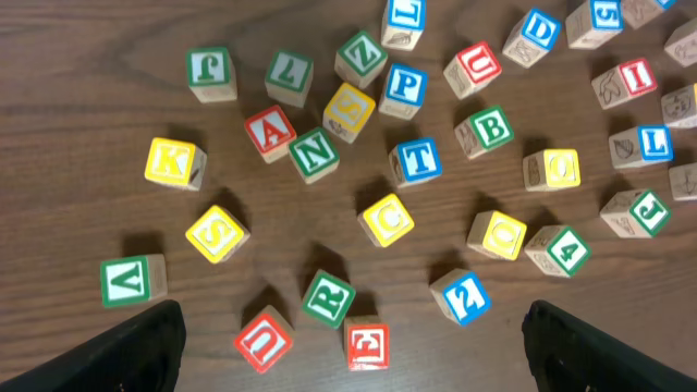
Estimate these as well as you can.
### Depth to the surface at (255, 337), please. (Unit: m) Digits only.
0.240

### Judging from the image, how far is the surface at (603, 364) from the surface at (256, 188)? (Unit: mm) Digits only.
253

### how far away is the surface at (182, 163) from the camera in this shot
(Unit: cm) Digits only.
24.9

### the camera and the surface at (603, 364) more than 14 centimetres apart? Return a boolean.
false

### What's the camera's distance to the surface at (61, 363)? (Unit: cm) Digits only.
6.5

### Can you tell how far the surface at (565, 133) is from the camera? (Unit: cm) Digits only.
32.2

